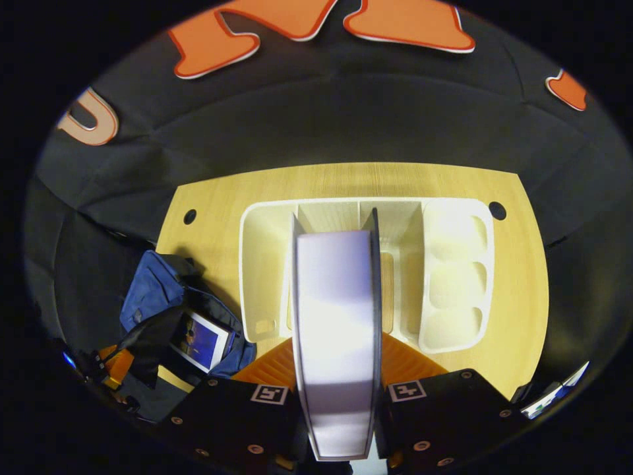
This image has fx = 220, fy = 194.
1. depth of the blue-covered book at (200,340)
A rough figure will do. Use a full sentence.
Seen from the camera, the blue-covered book at (200,340) lies at a depth of 373 mm.
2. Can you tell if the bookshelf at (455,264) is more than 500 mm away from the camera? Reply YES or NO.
NO
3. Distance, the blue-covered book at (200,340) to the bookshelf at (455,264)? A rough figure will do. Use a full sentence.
Taking depth into account, the blue-covered book at (200,340) and the bookshelf at (455,264) are 518 mm apart.
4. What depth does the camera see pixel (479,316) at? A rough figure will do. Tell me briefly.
The camera's distance to pixel (479,316) comes out to 196 mm.
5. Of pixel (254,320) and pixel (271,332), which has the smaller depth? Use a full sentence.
The nearer to the camera, of pixel (254,320) and pixel (271,332), is pixel (254,320).
